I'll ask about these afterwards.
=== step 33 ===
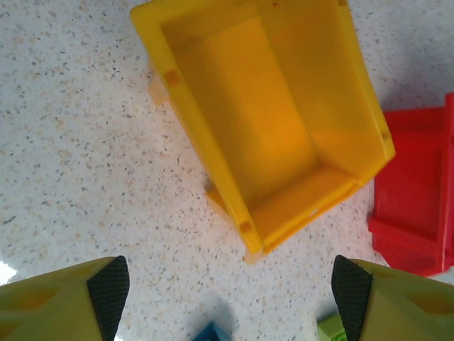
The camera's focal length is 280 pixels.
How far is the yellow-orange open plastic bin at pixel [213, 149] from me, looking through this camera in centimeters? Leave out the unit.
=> 14.5
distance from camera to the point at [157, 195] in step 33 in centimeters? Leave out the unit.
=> 21.5
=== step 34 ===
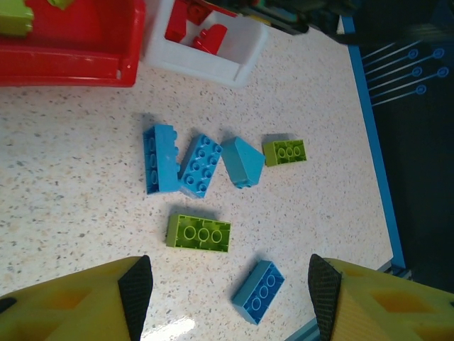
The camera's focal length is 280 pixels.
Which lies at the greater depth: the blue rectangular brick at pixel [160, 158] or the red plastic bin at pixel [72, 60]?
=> blue rectangular brick
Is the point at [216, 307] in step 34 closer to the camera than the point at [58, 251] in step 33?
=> No
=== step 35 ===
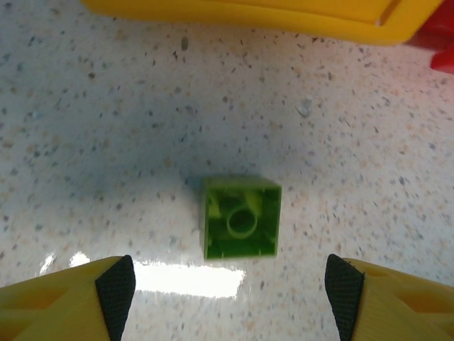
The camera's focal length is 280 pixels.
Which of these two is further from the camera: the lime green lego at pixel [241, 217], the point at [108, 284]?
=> lime green lego at pixel [241, 217]
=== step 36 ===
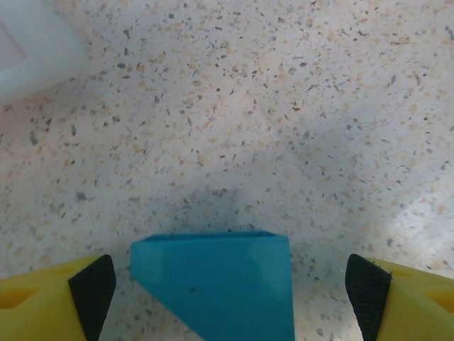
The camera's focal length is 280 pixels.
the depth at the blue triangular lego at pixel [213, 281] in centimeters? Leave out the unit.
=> 8.1
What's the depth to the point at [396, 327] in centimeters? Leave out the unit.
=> 6.8
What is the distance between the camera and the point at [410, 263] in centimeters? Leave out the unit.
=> 11.8
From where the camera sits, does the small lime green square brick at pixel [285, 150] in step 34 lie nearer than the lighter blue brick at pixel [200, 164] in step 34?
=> No
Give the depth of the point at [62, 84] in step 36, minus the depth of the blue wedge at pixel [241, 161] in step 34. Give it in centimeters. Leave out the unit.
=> -19.4
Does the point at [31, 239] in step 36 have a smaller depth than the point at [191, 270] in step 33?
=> Yes
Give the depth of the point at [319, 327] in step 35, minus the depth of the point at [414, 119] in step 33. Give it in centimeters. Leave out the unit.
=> -7.6
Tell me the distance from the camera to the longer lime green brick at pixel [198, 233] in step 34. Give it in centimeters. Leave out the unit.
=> 27.5
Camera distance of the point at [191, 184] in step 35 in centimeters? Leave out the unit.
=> 13.0
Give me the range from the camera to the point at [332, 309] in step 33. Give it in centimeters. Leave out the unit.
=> 28.8
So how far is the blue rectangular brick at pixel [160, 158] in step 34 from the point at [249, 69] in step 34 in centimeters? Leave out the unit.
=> 15.1
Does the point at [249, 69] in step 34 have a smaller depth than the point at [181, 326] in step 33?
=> No
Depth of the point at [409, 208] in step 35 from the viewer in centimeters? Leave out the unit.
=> 15.8
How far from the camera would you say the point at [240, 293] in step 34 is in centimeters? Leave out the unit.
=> 31.0
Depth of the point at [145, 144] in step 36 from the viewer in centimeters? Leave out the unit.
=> 11.7
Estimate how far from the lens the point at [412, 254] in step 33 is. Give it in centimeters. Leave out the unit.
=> 24.5
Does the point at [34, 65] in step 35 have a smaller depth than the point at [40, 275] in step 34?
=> Yes
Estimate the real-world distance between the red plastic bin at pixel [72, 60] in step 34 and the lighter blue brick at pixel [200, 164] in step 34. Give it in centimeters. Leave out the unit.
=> 14.3
